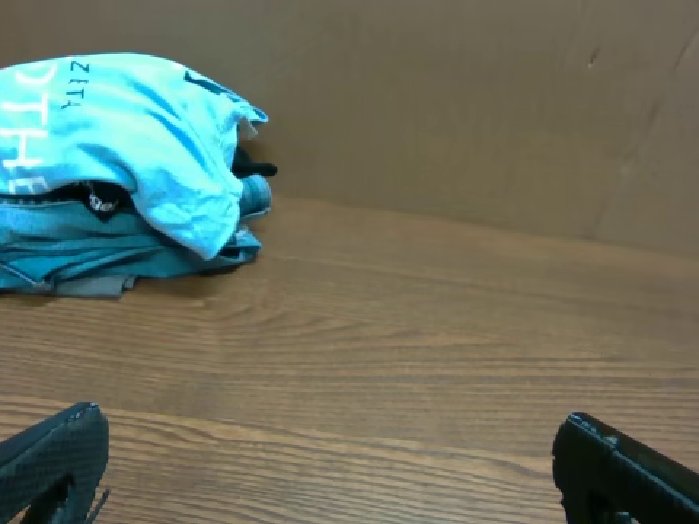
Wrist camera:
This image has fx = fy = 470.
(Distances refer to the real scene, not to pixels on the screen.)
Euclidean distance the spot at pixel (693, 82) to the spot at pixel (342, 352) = 20.3 inches
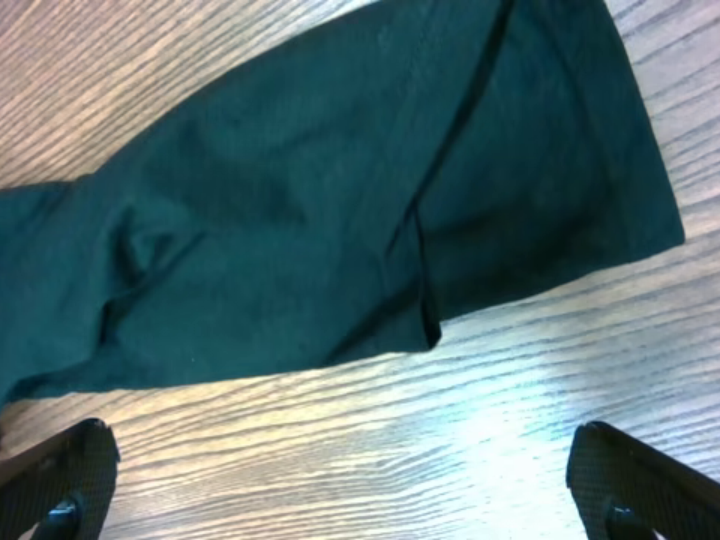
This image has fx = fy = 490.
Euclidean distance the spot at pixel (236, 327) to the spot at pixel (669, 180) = 7.5 inches
